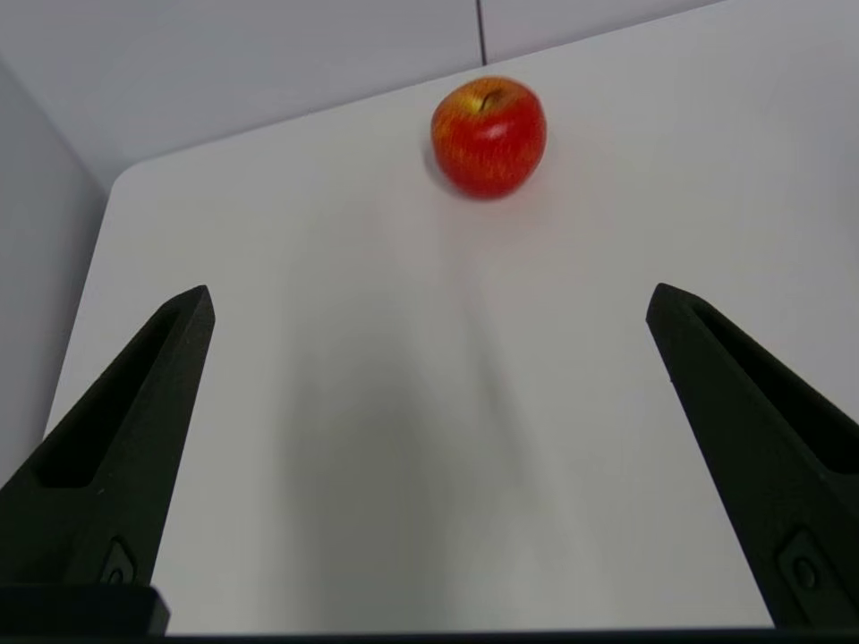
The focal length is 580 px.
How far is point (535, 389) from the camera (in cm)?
33.4
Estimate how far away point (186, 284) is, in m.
0.453
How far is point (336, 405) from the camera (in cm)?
35.8
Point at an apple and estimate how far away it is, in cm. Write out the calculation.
Location: (489, 134)
Endpoints: (488, 76), (488, 199)
Apparent size = 199 − 76 = 123 px
True size ≈ 8.4 cm
Distance from the camera = focal length × true size / apparent size = 580 × 8.4 / 123 = 39.6 cm
